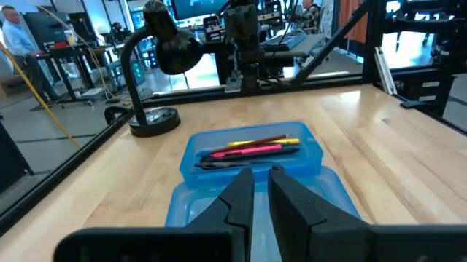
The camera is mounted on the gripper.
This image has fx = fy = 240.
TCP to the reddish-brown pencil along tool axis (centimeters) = 31.5
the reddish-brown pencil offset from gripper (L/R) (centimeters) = right: 5.4
